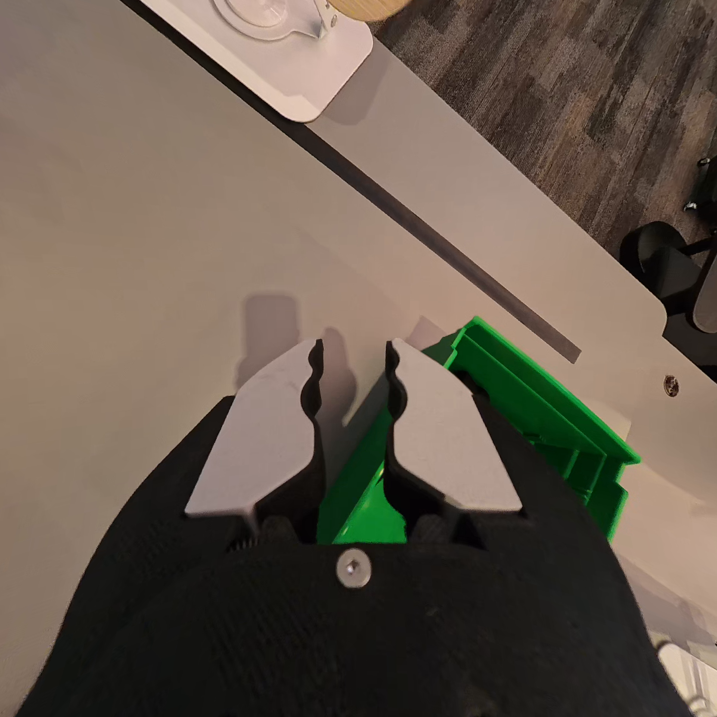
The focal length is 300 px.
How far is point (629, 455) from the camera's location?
27.1cm

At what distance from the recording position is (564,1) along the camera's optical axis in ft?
5.028

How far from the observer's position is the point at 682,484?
1.556ft

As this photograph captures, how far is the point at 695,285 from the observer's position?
0.639 meters

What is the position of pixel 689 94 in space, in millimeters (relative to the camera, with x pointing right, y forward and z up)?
(1925, 1749, 1536)

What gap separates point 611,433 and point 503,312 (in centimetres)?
17.0

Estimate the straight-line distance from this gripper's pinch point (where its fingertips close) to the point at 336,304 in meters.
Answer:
0.179

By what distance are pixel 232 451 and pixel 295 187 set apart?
31.5 centimetres

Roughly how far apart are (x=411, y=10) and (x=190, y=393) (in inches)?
72.30

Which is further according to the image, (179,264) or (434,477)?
(179,264)

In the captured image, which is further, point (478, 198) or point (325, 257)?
point (478, 198)

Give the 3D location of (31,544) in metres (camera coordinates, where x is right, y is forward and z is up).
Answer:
(-0.250, 0.230, -0.142)

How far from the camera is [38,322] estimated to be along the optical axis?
244mm

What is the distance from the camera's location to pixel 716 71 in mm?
1850

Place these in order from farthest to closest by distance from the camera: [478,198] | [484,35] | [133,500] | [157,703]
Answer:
[484,35]
[478,198]
[133,500]
[157,703]

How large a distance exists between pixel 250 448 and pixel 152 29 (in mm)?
433

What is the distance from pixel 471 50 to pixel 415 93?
1491 mm

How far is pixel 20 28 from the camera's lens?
259 mm

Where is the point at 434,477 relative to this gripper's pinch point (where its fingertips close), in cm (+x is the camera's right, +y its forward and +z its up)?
(1.9, -7.6, -3.4)

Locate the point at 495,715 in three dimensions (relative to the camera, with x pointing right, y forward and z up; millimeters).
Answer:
(17, 37, -44)

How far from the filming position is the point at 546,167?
1389mm

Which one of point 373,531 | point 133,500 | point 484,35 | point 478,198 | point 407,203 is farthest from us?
point 484,35

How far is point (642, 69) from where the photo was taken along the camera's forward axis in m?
1.651

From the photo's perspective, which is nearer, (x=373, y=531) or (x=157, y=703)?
(x=157, y=703)

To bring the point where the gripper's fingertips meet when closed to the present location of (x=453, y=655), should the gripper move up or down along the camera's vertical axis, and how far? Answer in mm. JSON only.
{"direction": "down", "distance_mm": 47}

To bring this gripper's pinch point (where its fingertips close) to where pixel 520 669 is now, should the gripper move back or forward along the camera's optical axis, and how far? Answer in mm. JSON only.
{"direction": "back", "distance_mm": 105}

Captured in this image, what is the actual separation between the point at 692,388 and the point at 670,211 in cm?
175.9
